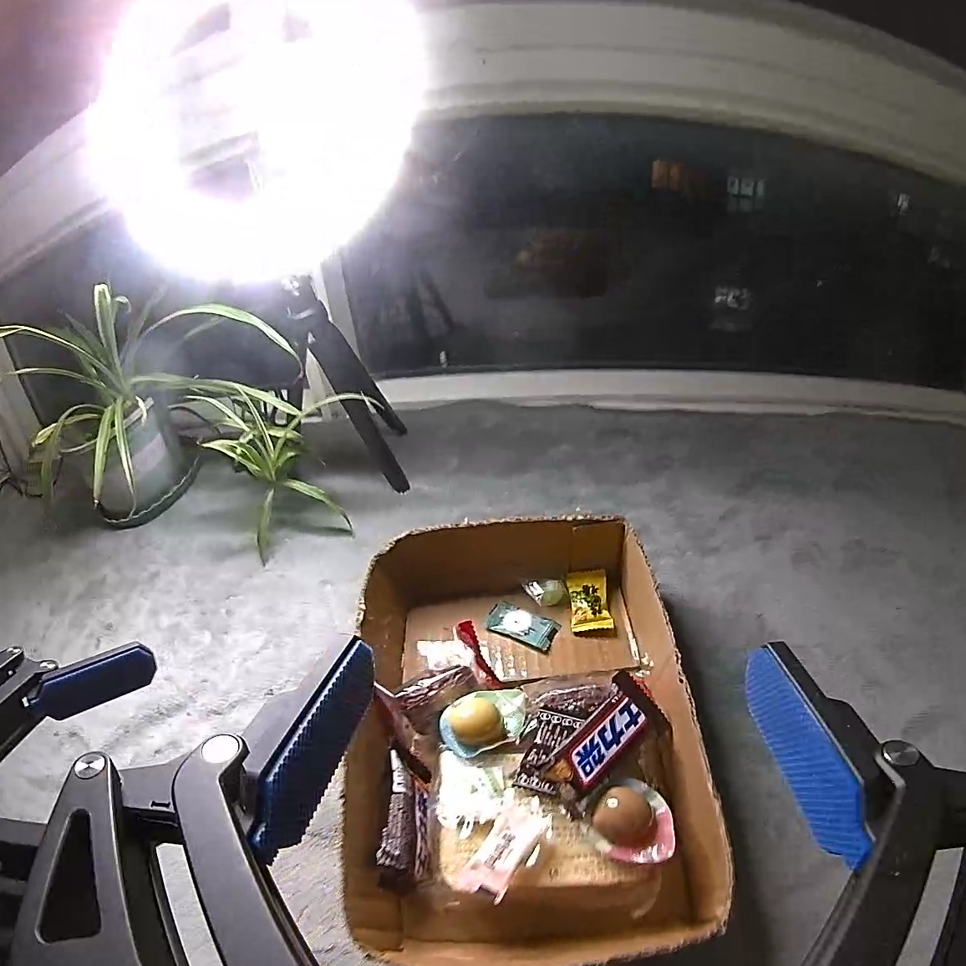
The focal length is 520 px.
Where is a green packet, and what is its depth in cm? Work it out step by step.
Position in the image: (525, 624)
Endpoints: (488, 612), (553, 638)
Span in the image = √((553 − 488)² + (638 − 612)²) = 70 px
Real span ≈ 4.8 cm
Distance from the camera = focal length × real span / span in the image = 520 × 4.8 / 70 = 35.7 cm
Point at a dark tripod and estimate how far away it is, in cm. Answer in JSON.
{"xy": [365, 424], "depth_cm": 42.0}
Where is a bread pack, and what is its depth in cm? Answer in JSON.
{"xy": [554, 879], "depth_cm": 19.2}
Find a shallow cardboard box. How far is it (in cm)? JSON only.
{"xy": [653, 627], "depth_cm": 29.4}
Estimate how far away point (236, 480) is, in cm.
47.7
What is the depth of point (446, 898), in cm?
20.8
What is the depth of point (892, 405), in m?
0.55
